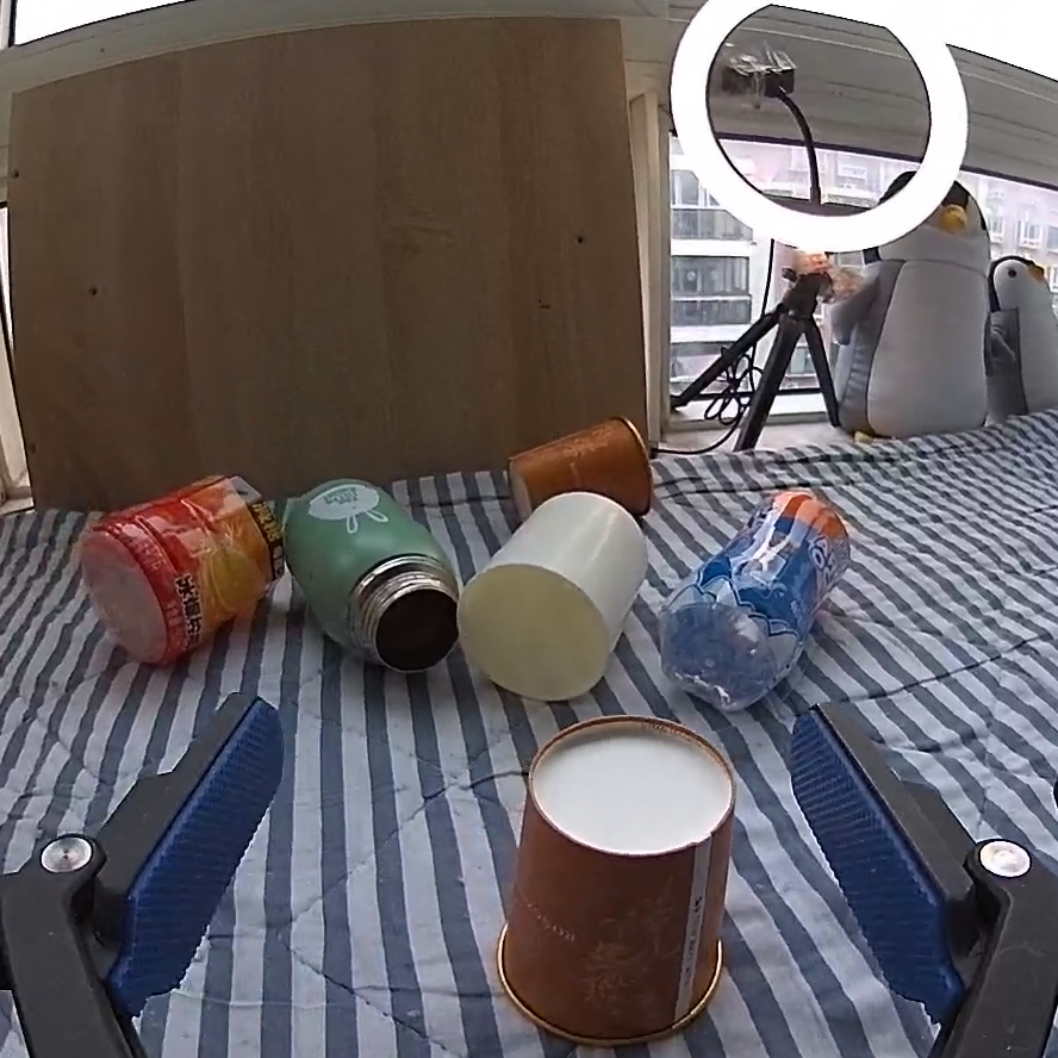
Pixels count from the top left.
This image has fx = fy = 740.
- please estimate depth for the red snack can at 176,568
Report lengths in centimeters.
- 34.1cm.
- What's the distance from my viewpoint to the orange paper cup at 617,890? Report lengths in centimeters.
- 15.5cm.
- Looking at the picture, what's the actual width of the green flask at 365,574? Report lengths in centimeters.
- 7.7cm.
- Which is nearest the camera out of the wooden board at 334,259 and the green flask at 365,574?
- The green flask.
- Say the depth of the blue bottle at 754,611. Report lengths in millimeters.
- 302mm.
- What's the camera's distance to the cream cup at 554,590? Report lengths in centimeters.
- 31.6cm.
